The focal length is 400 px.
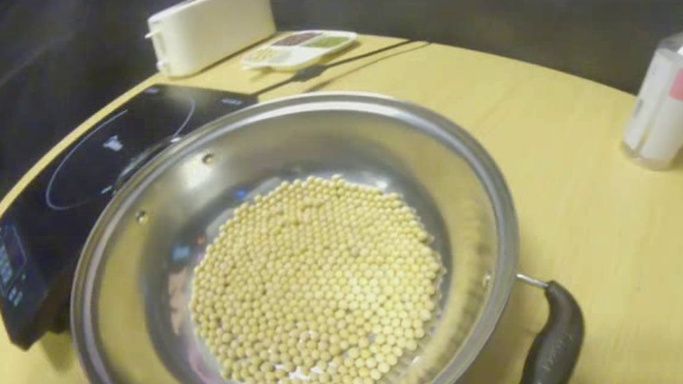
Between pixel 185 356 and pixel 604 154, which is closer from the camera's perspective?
pixel 185 356

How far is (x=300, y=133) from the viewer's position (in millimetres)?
309

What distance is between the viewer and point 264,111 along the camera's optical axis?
1.010 ft

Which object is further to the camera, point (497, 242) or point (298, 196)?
point (298, 196)

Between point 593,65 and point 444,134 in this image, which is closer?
point 444,134

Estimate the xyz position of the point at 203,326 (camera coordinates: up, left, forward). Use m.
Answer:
(-0.094, 0.101, 0.243)

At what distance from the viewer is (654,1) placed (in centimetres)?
31.2

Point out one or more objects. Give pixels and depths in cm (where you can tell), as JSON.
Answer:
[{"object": "cooktop", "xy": [86, 180]}, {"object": "beans", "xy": [317, 288], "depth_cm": 24.8}]

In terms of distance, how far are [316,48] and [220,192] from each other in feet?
1.196

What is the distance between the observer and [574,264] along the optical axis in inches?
9.17

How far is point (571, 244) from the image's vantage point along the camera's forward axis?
0.807 feet

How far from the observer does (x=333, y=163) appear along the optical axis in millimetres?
311

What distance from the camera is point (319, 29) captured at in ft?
2.298

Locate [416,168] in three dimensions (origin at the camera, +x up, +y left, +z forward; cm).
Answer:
(1.9, -5.1, 26.8)

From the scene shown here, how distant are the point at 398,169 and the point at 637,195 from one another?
0.708 feet

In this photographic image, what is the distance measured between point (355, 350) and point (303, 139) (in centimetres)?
18.5

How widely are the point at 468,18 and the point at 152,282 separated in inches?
21.16

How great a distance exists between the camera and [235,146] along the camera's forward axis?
1.027ft
